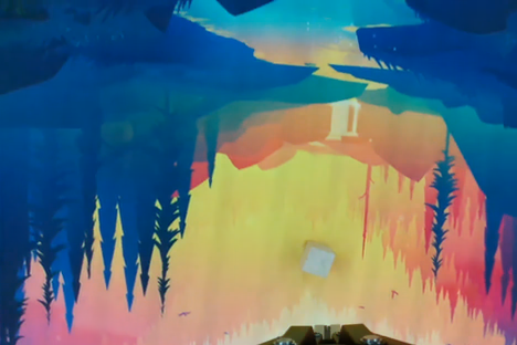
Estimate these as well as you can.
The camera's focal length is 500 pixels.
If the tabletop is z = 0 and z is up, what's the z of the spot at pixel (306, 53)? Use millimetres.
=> Its height is 0 millimeters.
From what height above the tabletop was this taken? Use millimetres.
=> It's 381 millimeters up.
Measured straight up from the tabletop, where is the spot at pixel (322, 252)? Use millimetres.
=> Its height is 18 millimeters.
